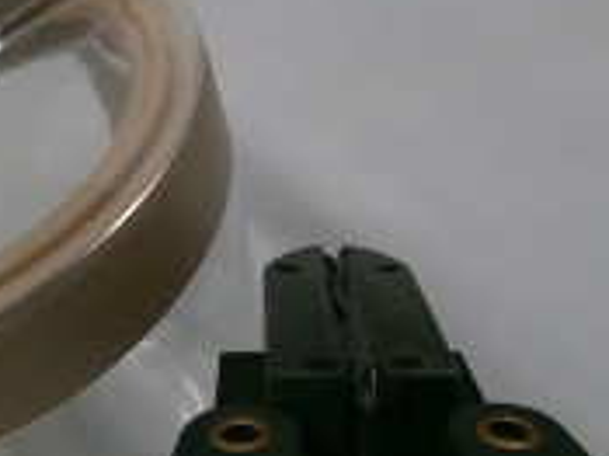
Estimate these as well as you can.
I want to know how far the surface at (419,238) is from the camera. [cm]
18.8
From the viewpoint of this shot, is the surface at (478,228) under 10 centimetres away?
No.
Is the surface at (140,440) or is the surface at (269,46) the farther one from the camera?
surface at (269,46)
